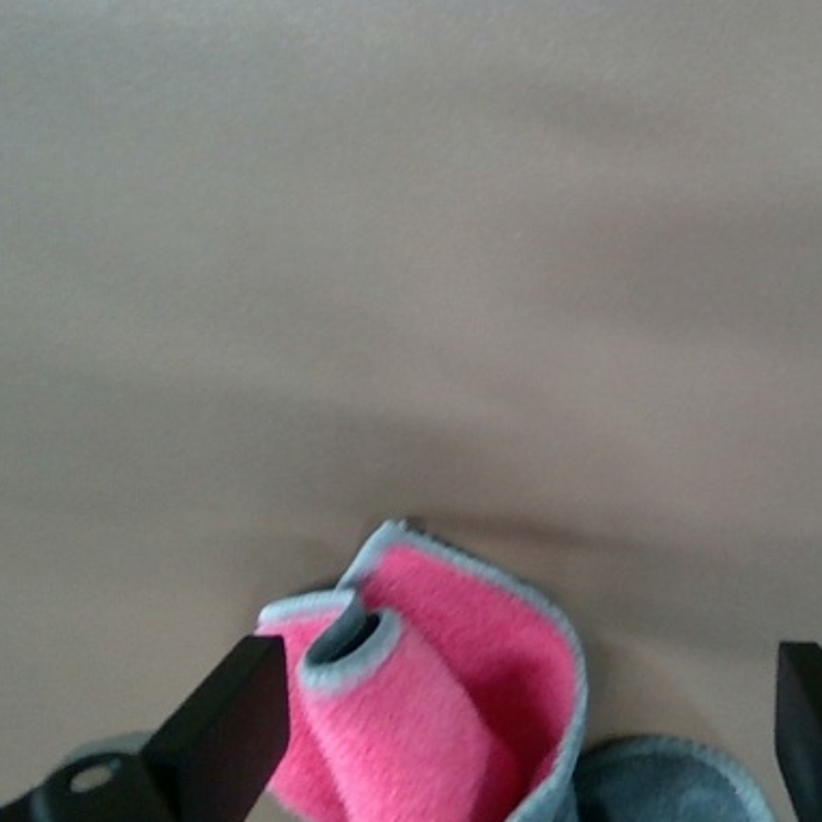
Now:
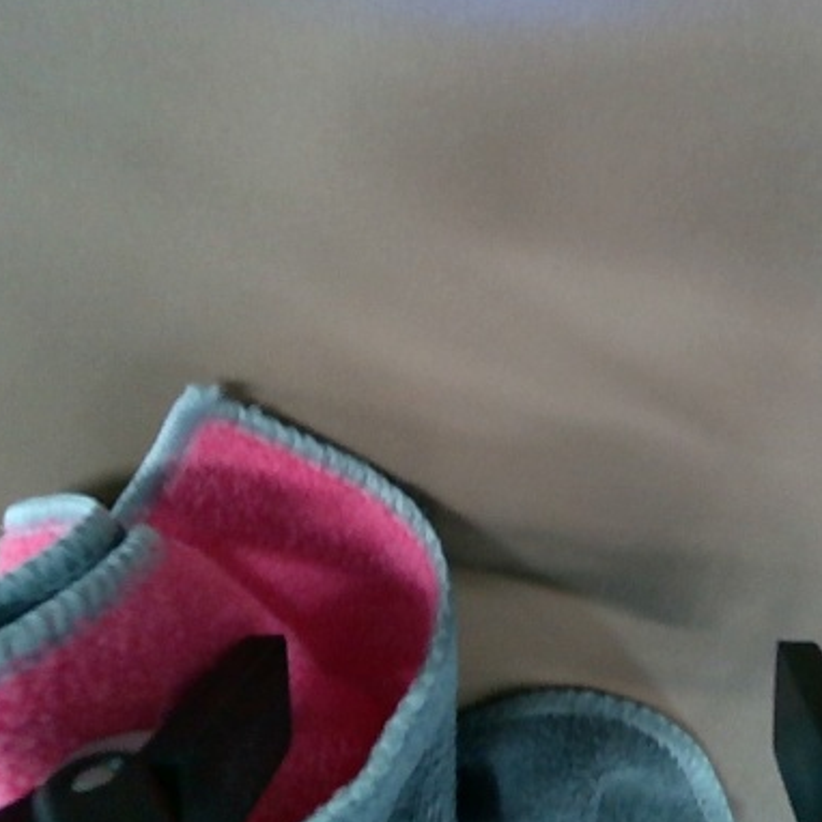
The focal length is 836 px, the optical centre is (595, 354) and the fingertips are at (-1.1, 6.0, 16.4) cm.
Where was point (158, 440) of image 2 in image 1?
[360, 560]
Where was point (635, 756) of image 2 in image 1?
[705, 779]
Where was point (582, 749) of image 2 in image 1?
[666, 774]
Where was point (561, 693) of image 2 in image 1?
[645, 739]
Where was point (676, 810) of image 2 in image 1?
out of view
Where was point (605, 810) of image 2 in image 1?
out of view
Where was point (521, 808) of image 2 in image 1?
out of view
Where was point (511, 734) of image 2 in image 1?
[611, 772]
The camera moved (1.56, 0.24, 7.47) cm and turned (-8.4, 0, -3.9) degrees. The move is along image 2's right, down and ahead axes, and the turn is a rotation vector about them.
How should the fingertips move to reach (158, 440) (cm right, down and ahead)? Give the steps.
In image 1: (360, 560)
Lens distortion: small
With the camera's turn undone = (360, 560) rotated by (8.4, 0, 3.9) degrees = (356, 418)
Shift in x = 356 - 158 = 198 px
Pixels from centre = 356 - 595 = -239 px
Depth = (focal length · move right - pixels from centre · move ahead) / shift = (836 · 1.56 - (-239) · 7.47) / 198 = (1304.16 - (-1785.33)) / 198 = 3089.49 / 198 = 15.6 cm
Right of the camera = (x - centre x) · depth / focal length = (158 - 595) · 15.6 / 836 = -8.2 cm
Down from the camera = (y - centre y) · depth / focal length = (440 - 354) · 15.6 / 836 = 1.6 cm
From the fingertips = (right, down, depth) - fingertips = (-8.2, 1.6, 15.6) - (-1.1, 6.0, 16.4) = (-7.1, -4.4, -0.8) cm
Between the fingers? no
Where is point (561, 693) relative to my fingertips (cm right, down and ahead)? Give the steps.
In image 1: (645, 739)
Lens distortion: small
With the camera's turn undone = (645, 739) rotated by (8.4, 0, 3.9) degrees = (621, 601)
Shift in y = 601 - 693 = -92 px
Pixels from centre = 601 - 354 = 247 px
Depth = (focal length · move down - pixels from centre · move ahead) / shift = (836 · 0.24 - 247 · 7.47) / (-92) = (200.64 - 1845.09) / (-92) = -1644.45 / (-92) = 17.9 cm
Right of the camera = (x - centre x) · depth / focal length = (561 - 595) · 17.9 / 836 = -0.7 cm
Down from the camera = (y - centre y) · depth / focal length = (693 - 354) · 17.9 / 836 = 7.3 cm
From the fingertips = (right, down, depth) - fingertips = (-0.7, 7.3, 17.9) - (-1.1, 6.0, 16.4) = (0.4, 1.3, 1.5) cm
Between the fingers? maybe
